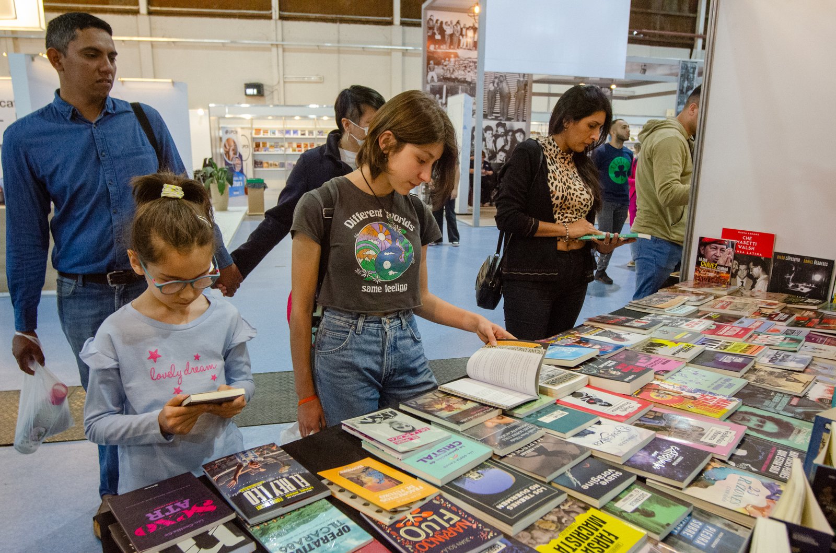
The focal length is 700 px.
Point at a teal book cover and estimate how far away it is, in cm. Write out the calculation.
Location: (449, 457)
Opposite edges: (405, 465), (491, 448)
Size in pixels = √((491 − 405)² + (465 − 448)²) = 88 px
True size ≈ 16.0 cm
Distance = focal length × true size / size in pixels = 700 × 16.0 / 88 = 127.3 cm
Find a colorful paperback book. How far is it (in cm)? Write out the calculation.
Location: (729, 492)
Opposite edges: (647, 482), (777, 498)
Size in pixels = √((777 − 647)² + (498 − 482)²) = 131 px
True size ≈ 22.6 cm
Distance = focal length × true size / size in pixels = 700 × 22.6 / 131 = 120.8 cm
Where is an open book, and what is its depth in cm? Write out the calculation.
Location: (501, 374)
Opposite edges: (442, 391), (545, 353)
Size in pixels = √((545 − 442)² + (391 − 353)²) = 110 px
True size ≈ 24.9 cm
Distance = focal length × true size / size in pixels = 700 × 24.9 / 110 = 158.5 cm
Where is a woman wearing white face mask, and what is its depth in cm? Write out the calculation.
Location: (314, 171)
Opposite edges: (239, 270), (374, 91)
Size in pixels = √((374 − 239)² + (270 − 91)²) = 224 px
True size ≈ 78.4 cm
Distance = focal length × true size / size in pixels = 700 × 78.4 / 224 = 245.0 cm
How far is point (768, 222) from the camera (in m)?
2.71
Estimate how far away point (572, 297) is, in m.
2.46
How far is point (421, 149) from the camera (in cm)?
160.7
